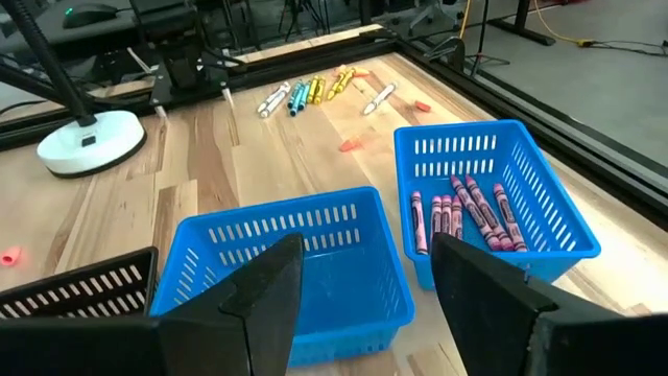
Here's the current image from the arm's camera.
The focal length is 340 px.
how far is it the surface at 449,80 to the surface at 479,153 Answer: 21.0cm
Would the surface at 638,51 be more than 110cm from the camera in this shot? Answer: yes
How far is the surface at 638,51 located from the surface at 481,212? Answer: 292.2cm
